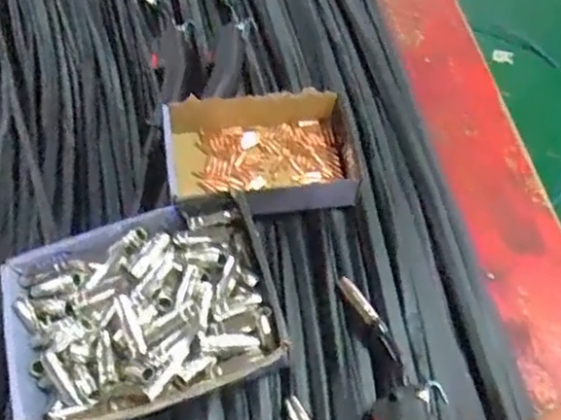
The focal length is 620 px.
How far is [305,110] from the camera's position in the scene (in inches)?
28.33

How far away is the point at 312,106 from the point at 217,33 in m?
0.20

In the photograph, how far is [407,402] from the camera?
0.55m

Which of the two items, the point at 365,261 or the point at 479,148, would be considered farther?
the point at 479,148

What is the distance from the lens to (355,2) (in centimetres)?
91.1

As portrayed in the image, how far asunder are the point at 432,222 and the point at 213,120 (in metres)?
0.28

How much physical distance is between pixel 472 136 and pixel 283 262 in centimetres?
31.0

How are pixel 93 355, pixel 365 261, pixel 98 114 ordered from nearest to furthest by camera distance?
pixel 93 355, pixel 365 261, pixel 98 114

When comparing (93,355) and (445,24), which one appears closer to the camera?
(93,355)

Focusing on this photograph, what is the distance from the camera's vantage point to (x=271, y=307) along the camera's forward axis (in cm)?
57.2

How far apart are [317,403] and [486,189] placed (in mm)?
334

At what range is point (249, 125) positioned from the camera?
0.73 metres

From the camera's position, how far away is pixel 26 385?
582mm

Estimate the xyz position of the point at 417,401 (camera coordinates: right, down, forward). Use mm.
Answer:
(122, 170, 552)

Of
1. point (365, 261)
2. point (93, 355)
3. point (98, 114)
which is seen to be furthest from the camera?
point (98, 114)

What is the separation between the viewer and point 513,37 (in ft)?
6.09

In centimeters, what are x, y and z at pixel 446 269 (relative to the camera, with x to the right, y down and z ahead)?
(18.1, 6.5, 67.9)

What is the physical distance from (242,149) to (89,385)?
0.30 metres

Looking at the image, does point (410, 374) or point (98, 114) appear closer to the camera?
point (410, 374)

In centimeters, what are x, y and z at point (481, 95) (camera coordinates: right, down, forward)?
(26.2, -14.9, 81.1)

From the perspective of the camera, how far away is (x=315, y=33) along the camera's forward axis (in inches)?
33.38

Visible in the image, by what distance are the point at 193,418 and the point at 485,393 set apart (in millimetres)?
286

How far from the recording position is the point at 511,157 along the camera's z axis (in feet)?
2.48
